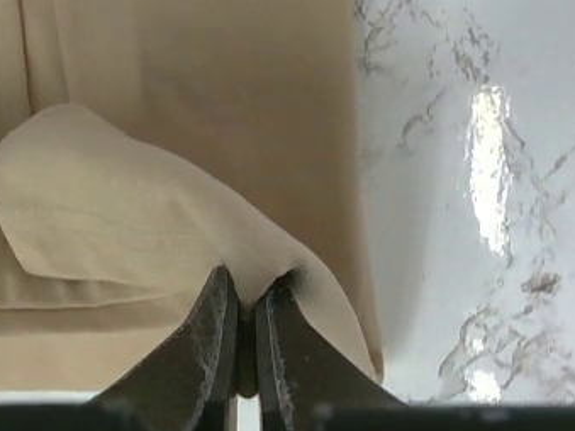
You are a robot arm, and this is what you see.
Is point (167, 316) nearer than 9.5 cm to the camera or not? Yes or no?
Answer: no
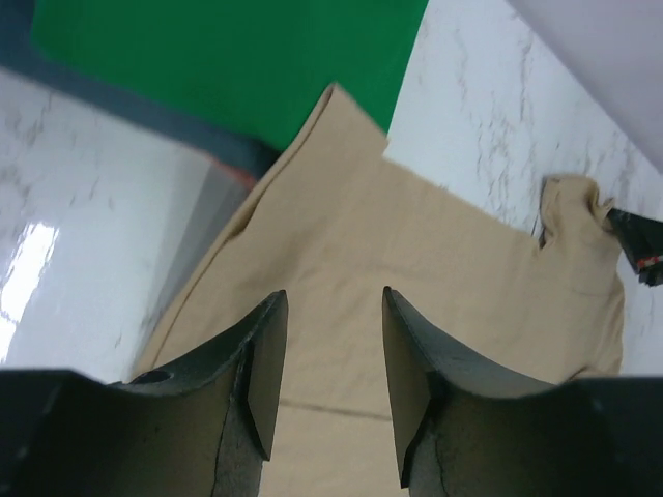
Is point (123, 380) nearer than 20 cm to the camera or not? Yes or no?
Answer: no
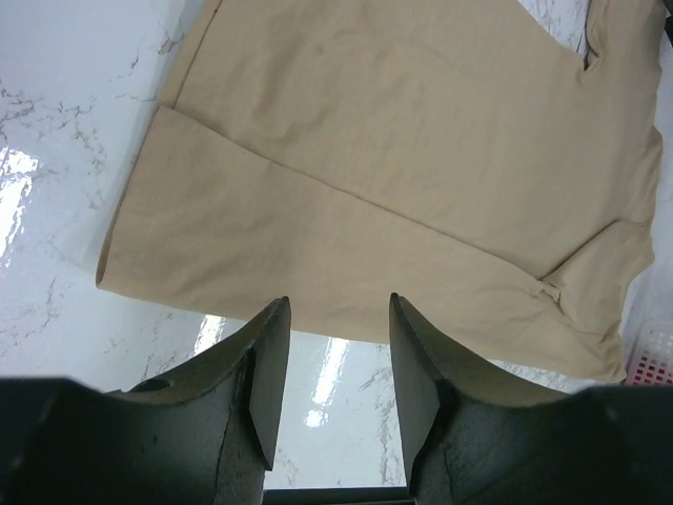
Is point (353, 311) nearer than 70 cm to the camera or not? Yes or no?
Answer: yes
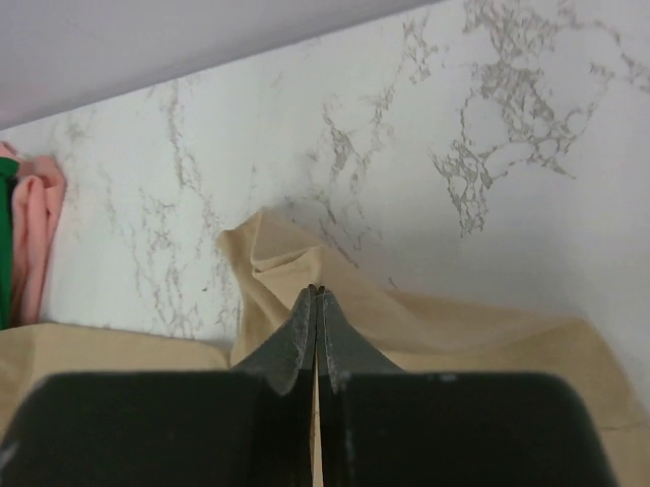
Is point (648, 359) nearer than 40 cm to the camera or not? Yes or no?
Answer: yes
